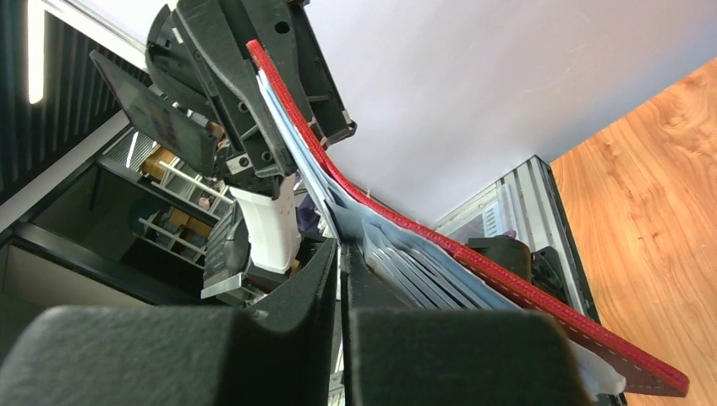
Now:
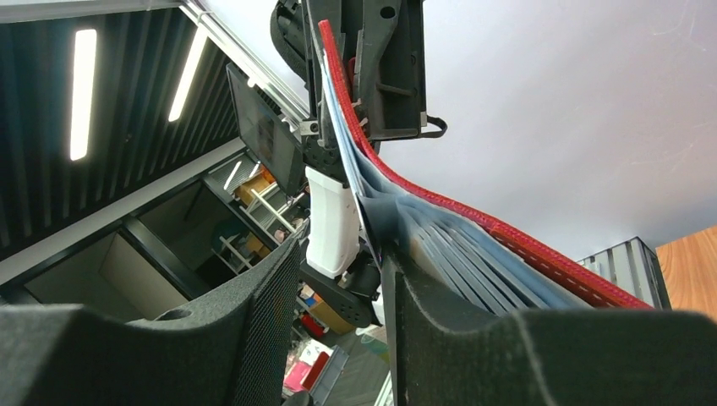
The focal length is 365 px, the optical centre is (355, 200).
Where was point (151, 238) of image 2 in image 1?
[57, 240]
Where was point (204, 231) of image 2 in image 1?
[117, 216]
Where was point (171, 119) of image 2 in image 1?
[33, 101]
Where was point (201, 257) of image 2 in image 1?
[123, 245]
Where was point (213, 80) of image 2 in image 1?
[73, 45]
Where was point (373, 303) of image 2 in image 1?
hidden
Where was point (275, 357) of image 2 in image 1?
on the gripper
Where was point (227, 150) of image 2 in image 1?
[117, 124]
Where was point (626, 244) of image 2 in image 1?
[527, 162]
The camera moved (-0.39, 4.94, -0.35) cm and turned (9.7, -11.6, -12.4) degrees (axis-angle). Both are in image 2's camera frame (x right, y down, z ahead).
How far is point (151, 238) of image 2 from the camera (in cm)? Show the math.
In image 1: (57, 240)
Lens distortion: small
Corrected for the turn = (57, 240) rotated by (-9.7, 11.6, 12.4) degrees = (152, 243)
Disparity in y = 243 - 238 = 5 px, too small to triangulate
Depth ≈ 388.3 cm
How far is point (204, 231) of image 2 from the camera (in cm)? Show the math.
In image 1: (117, 216)
Lens distortion: small
Corrected for the turn = (117, 216) rotated by (-9.7, 11.6, 12.4) degrees = (205, 234)
Disparity in y = 234 - 231 = 3 px, too small to triangulate
Depth ≈ 449.3 cm
